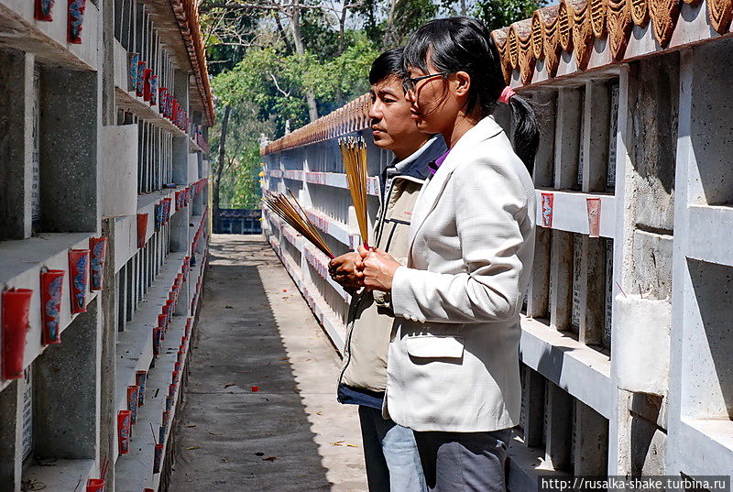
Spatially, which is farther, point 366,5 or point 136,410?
point 366,5

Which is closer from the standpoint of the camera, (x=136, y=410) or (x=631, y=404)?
(x=631, y=404)

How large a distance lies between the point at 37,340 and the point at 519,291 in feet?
3.67

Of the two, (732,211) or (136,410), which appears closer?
(732,211)

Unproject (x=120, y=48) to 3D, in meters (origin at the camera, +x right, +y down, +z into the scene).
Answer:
(-1.06, -0.85, 4.23)

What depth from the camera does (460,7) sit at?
75.9ft

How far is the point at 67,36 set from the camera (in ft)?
7.91

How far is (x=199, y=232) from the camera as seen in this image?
48.6ft

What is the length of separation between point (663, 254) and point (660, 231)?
0.09 m

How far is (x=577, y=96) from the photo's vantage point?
13.9 ft

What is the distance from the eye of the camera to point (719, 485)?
2.72 metres

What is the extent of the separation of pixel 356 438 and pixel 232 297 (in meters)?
8.55

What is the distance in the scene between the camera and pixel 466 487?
2514 millimetres

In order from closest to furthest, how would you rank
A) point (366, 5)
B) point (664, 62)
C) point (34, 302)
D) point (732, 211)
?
1. point (34, 302)
2. point (732, 211)
3. point (664, 62)
4. point (366, 5)

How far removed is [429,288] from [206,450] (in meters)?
4.83

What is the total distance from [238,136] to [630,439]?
4274 centimetres

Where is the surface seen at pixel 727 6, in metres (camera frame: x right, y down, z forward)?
(0.94, -0.63, 2.58)

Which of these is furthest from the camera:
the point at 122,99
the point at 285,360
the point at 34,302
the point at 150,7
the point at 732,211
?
the point at 285,360

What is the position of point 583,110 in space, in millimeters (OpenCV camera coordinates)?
(931, -582, 4234)

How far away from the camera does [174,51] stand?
8516 millimetres

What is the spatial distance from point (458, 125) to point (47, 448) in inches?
61.6

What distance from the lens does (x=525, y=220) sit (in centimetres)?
246

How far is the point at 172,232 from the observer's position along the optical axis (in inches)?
379
